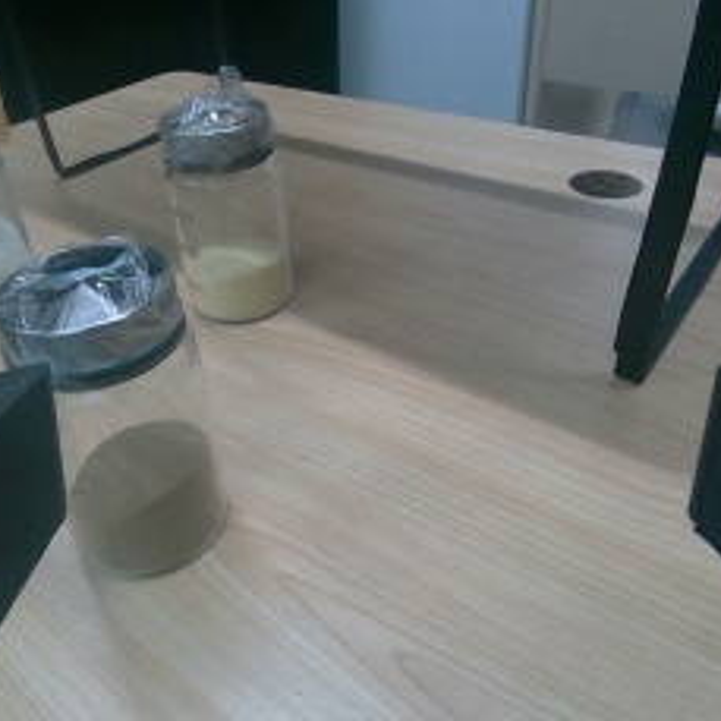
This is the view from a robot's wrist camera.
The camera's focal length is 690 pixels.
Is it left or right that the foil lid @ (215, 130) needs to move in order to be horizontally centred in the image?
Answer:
right
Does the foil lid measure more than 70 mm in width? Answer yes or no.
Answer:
No
